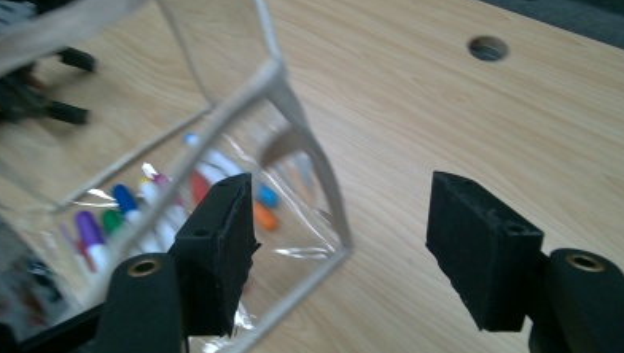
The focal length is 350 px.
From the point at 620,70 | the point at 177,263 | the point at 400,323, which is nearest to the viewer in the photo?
the point at 177,263

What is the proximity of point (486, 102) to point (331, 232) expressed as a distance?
0.24 meters

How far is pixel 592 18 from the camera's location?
1380mm

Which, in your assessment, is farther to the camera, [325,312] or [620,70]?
[620,70]

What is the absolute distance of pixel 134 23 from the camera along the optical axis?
0.52 m

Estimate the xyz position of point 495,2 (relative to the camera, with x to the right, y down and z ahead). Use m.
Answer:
(0.801, -0.760, 1.486)

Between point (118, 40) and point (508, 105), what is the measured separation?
0.54 metres

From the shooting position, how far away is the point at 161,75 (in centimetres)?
45.9

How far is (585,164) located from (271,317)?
337 millimetres

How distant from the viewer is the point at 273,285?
1.008 feet

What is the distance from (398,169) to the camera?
1.173ft

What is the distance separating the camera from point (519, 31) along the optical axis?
1.469 ft

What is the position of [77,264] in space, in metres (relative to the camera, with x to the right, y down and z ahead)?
(-0.224, 0.085, 0.330)

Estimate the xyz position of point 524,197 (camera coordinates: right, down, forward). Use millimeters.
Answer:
(204, 21, 330)

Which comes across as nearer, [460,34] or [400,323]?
[400,323]

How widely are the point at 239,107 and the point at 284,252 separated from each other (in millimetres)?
209

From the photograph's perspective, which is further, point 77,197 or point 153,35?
point 153,35

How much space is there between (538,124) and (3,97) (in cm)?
58.3

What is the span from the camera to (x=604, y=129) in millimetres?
361

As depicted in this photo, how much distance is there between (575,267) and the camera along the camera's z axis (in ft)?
0.21

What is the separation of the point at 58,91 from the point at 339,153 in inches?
15.39

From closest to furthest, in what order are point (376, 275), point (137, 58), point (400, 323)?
point (400, 323) < point (376, 275) < point (137, 58)

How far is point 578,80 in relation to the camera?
1.305ft
